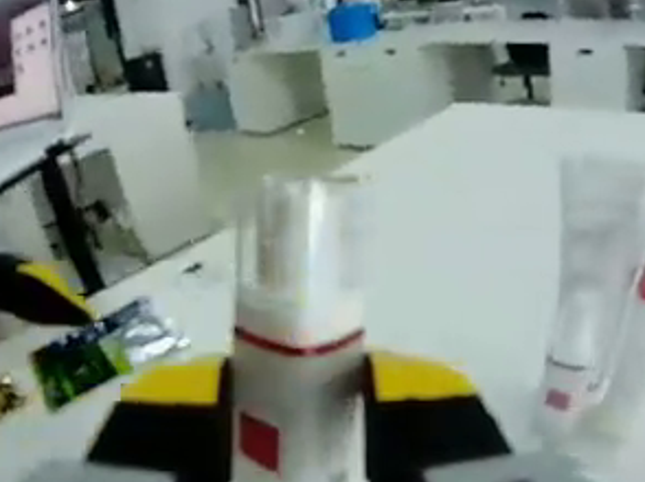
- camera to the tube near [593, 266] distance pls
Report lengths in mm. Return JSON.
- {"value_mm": 218}
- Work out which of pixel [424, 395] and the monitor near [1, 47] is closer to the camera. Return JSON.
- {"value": "pixel [424, 395]"}
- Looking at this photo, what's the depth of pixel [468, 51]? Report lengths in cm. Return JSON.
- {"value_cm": 273.9}
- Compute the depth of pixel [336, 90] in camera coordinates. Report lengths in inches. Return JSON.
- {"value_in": 115.6}
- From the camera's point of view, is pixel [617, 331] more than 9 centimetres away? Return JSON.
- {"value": true}
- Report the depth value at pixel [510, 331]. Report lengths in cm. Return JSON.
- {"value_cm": 36.4}
